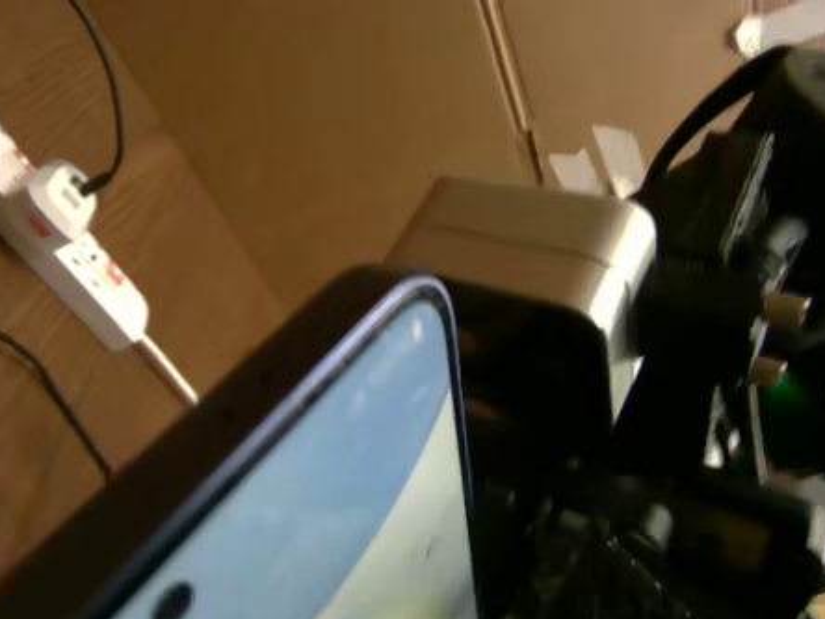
- Hand placement for shoving the white socket at (39, 222) toward the gripper: left or right side of it, from the camera's view?
- left
- If this photo were printed and then turned round through a full circle, which side would the black plug at (97, 183) be on, left or right?
- left
